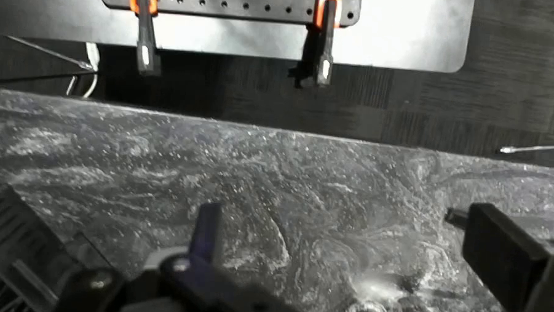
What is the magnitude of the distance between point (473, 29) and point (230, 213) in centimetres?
138.6

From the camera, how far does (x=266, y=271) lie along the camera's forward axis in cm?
51.1

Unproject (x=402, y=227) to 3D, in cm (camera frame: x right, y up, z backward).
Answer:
(14.6, -8.4, -53.1)

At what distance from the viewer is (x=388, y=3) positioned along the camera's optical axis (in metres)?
0.568

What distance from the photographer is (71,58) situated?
1.317 m

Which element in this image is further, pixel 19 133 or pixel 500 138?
pixel 500 138

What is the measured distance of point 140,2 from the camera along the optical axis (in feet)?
1.629

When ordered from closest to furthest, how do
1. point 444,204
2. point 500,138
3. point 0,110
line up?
point 0,110 → point 444,204 → point 500,138

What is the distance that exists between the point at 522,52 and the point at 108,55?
139.0 cm

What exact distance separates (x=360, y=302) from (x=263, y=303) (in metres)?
0.481

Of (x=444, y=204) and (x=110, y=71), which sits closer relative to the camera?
(x=444, y=204)

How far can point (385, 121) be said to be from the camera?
1578mm

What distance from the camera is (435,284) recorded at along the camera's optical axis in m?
0.552

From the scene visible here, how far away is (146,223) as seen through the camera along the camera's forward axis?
47.8 cm

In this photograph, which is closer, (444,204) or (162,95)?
(444,204)

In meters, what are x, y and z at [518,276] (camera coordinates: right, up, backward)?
(0.068, -0.034, -0.131)

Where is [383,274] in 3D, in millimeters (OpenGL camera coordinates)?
(126, -141, -538)

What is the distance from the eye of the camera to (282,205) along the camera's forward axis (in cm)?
50.1

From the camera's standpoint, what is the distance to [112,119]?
0.454m

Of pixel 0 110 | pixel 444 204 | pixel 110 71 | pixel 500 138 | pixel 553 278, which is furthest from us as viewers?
pixel 500 138

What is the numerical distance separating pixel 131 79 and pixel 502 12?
1.256 meters

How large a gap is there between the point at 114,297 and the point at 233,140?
384mm

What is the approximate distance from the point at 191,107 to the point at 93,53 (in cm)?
33.2
